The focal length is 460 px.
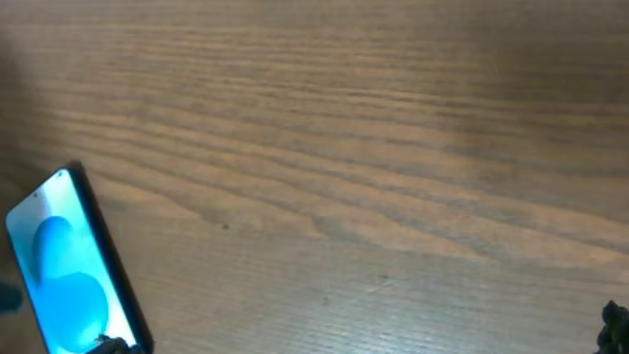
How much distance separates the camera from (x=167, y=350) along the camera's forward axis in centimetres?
30.7

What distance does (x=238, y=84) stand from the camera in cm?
32.0

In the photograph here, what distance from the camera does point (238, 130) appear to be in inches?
12.36

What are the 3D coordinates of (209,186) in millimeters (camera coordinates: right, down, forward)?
(-69, 7, 315)

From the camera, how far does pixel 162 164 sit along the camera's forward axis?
13.09 inches

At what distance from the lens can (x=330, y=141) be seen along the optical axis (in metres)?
0.288

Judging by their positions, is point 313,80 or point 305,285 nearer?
point 305,285

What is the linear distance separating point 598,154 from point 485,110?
6.3 centimetres

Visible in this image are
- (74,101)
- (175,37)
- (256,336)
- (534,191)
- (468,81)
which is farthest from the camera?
(74,101)

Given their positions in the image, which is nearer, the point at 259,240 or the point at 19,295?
the point at 259,240

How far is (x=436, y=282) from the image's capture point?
25.0cm

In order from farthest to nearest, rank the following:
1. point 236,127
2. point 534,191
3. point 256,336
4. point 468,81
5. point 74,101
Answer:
point 74,101 → point 236,127 → point 256,336 → point 468,81 → point 534,191

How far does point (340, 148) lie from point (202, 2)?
0.511ft

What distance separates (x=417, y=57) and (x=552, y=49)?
0.246ft

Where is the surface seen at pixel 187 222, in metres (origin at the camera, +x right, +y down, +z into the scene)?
(-0.085, 0.031, 0.317)

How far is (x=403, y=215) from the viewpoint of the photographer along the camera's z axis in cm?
26.3

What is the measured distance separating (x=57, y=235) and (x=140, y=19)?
6.73 inches

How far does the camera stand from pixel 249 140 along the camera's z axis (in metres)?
0.309

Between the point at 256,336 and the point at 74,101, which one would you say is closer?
the point at 256,336

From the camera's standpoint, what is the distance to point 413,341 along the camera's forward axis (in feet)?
0.818

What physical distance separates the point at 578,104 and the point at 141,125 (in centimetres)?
28.6

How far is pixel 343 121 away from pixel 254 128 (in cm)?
6.2

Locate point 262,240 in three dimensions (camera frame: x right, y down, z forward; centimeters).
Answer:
(-3.2, 4.1, 29.4)
